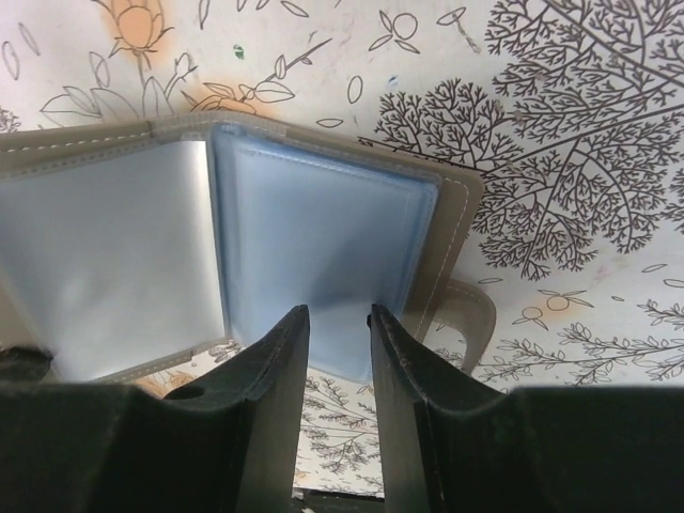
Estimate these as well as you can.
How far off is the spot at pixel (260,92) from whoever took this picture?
about 0.120 meters

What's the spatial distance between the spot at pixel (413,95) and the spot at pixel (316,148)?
about 0.032 meters

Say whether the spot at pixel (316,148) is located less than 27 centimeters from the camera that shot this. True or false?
true

